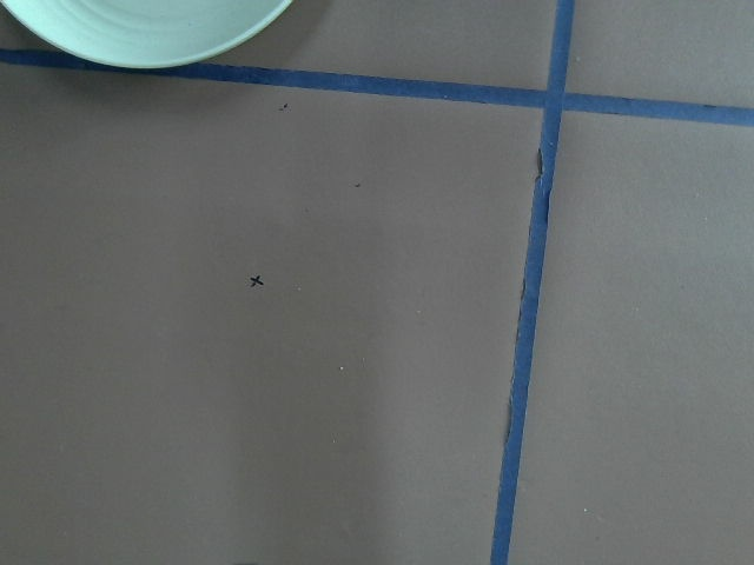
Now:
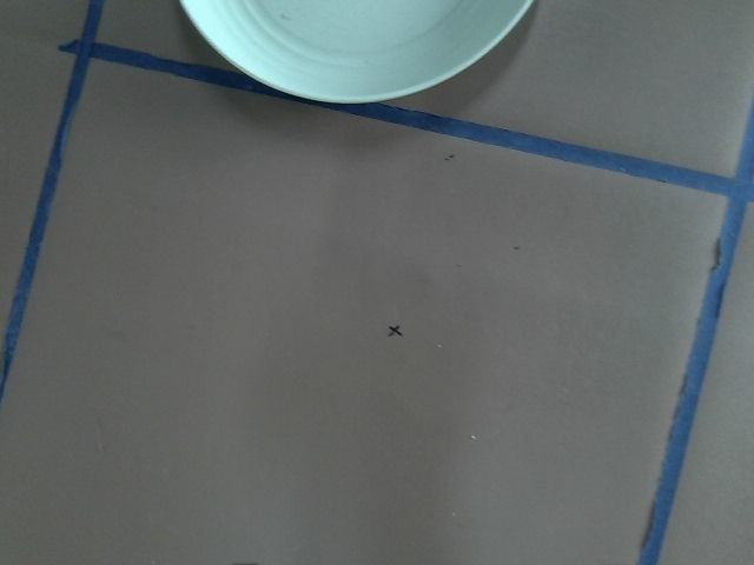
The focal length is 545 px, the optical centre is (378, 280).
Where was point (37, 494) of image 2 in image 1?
out of view
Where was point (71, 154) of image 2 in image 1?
out of view
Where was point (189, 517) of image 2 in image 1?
[22, 471]
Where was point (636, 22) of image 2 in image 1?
out of view
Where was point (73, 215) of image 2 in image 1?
out of view
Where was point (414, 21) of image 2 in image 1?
out of view
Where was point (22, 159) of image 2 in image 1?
out of view
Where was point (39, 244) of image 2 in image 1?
out of view
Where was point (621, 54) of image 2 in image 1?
out of view
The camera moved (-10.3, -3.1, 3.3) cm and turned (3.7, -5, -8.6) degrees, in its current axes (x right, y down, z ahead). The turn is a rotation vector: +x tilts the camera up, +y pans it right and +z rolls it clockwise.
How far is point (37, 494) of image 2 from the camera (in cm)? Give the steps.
In image 1: out of view, so can't triangulate
Depth ≈ 34.7 cm
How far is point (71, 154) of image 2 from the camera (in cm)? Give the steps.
In image 1: out of view, so can't triangulate
Depth ≈ 35.1 cm
